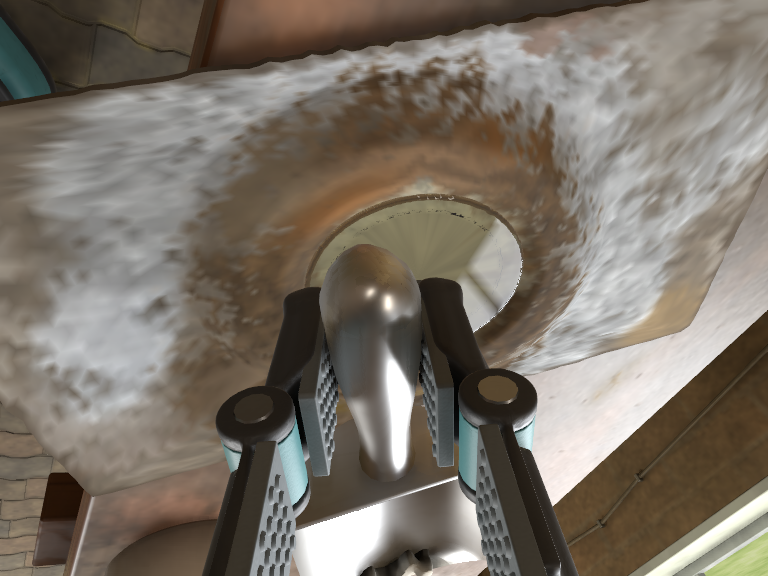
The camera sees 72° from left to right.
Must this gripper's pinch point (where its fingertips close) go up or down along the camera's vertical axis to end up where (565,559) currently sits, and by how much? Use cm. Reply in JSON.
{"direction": "down", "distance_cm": 2.5}

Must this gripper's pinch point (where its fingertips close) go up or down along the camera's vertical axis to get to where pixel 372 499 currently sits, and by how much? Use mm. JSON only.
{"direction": "down", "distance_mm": 48}

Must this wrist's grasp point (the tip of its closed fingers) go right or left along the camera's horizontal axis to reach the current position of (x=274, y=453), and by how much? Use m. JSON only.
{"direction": "left", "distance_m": 0.017}

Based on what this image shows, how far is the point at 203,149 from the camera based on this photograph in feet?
0.670

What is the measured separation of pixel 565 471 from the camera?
51.8 cm

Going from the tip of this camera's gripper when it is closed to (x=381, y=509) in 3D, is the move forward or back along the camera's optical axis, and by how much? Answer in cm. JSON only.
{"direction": "forward", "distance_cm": 9.1}

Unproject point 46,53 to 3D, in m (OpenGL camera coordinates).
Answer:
(-0.548, 0.381, -0.852)

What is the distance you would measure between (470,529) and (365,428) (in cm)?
11.6

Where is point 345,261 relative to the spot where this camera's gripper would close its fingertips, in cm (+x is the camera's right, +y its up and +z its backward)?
(-0.6, 2.2, 2.9)

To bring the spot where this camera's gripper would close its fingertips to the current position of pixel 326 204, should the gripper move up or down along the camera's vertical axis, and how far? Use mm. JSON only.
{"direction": "up", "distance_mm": 52}

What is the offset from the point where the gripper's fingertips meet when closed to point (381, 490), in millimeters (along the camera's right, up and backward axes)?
(1, -46, -25)

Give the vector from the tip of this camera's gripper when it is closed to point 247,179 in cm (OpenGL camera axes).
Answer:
(-5.3, 6.0, -7.6)

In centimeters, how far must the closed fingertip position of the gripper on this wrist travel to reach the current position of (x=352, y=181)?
10.4

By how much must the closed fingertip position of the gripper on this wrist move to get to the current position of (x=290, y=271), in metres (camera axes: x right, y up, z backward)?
(-0.041, 0.024, -0.106)

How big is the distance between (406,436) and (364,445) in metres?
0.013

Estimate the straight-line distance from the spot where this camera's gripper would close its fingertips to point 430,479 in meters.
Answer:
0.053

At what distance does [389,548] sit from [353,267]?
19.9cm

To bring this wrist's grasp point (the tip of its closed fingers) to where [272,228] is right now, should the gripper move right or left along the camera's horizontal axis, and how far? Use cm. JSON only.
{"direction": "left", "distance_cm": 4.5}

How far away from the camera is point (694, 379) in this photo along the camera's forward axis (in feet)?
3.629

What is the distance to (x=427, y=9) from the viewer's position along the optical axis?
19.9 centimetres
